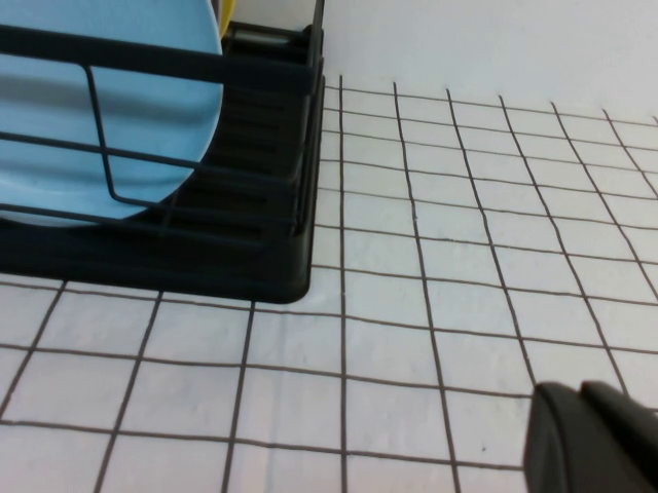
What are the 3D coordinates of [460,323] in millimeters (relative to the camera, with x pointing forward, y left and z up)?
(374, -84, -42)

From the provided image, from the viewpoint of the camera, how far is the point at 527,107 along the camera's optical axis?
2.024 feet

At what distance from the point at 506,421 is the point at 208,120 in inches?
9.21

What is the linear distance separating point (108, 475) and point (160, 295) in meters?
0.110

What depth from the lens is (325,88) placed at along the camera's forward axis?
0.592 m

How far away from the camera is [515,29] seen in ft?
1.906

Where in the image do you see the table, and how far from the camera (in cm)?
(463,258), 42.0 cm

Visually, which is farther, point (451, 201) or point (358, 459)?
point (451, 201)

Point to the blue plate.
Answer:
(103, 92)

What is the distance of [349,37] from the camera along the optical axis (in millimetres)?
586

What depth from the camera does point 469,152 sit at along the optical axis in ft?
1.749

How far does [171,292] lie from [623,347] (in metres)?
0.273

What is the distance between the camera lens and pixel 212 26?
0.333 m

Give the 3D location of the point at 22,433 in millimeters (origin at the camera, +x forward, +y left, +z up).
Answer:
(285, 136, -82)

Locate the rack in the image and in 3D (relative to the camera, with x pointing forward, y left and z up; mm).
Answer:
(278, 258), at (370, 25, -3)

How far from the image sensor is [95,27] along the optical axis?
13.65 inches

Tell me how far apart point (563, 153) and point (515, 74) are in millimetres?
107

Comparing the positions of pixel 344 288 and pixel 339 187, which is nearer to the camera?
pixel 344 288

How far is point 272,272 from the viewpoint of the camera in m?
0.364
